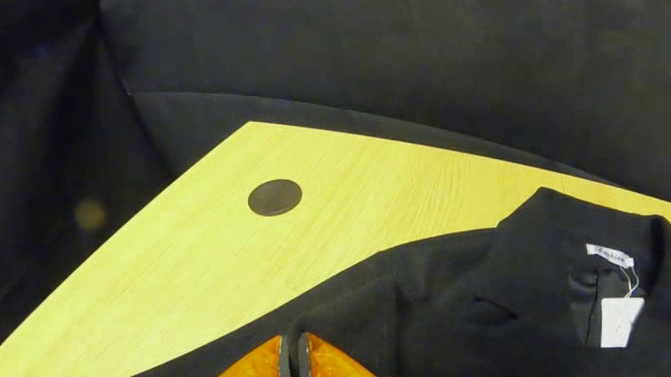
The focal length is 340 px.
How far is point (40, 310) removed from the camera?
8.06 inches

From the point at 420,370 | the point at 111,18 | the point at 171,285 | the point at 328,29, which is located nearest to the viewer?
the point at 420,370

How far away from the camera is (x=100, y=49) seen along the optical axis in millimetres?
541

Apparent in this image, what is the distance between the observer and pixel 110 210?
0.637 metres

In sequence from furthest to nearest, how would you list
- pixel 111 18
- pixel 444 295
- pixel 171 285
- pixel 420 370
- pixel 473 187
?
pixel 111 18, pixel 473 187, pixel 171 285, pixel 444 295, pixel 420 370

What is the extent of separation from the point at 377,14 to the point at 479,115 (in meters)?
0.196

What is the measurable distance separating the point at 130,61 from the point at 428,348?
0.775 meters

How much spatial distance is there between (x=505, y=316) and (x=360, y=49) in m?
0.405

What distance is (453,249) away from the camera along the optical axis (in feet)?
0.746

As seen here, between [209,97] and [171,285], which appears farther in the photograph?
[209,97]

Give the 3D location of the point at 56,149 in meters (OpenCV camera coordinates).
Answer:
(-0.520, -0.103, 0.484)

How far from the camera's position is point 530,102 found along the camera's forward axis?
37.1 centimetres

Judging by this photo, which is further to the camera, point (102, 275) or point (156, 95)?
point (156, 95)

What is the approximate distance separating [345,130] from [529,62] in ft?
0.984

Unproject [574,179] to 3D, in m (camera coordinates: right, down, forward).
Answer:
(0.277, -0.020, 0.322)

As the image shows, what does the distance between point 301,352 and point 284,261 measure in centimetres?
13.1

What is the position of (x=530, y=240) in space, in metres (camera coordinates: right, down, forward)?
(0.152, 0.040, 0.229)

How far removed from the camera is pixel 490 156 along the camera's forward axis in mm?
435

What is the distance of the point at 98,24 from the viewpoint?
51.9cm

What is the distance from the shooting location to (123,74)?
2.091 feet

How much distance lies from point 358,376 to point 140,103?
78.8 centimetres

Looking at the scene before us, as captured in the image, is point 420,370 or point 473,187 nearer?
point 420,370

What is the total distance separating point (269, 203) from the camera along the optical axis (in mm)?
303
